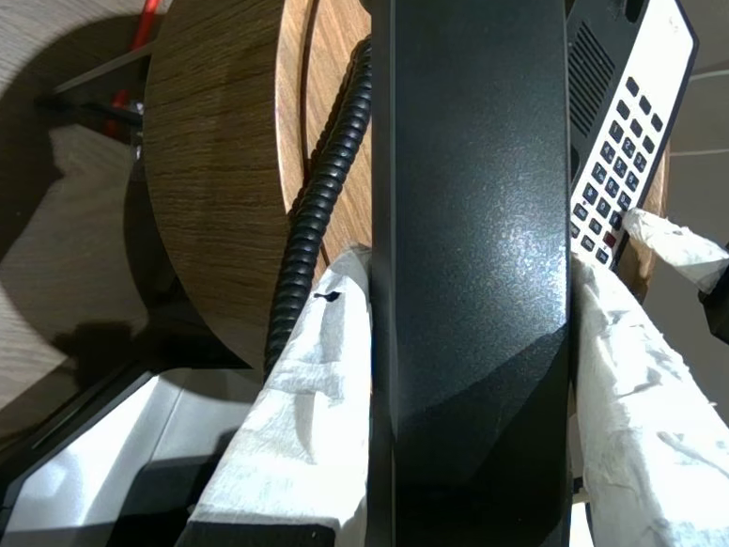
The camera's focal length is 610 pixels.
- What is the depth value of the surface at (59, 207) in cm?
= 77.9
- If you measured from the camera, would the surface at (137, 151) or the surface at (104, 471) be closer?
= surface at (104, 471)
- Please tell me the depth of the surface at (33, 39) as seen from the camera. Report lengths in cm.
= 73.3
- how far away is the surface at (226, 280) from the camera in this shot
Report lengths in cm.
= 32.9
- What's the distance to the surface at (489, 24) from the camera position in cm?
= 9.8
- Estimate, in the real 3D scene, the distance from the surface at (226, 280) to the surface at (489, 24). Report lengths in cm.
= 25.1
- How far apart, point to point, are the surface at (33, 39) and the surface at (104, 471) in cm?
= 48.9
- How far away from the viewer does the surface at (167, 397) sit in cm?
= 59.1
